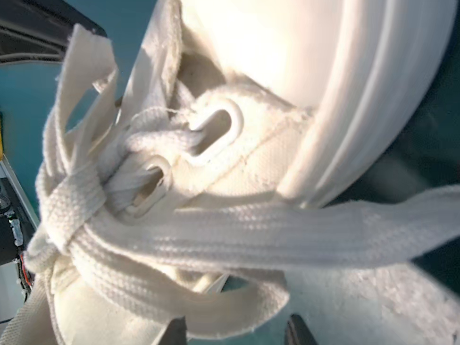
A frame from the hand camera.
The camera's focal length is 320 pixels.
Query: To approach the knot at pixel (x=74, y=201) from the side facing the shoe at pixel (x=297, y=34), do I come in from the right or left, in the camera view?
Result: right
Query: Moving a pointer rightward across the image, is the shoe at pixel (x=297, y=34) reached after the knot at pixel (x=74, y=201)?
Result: yes
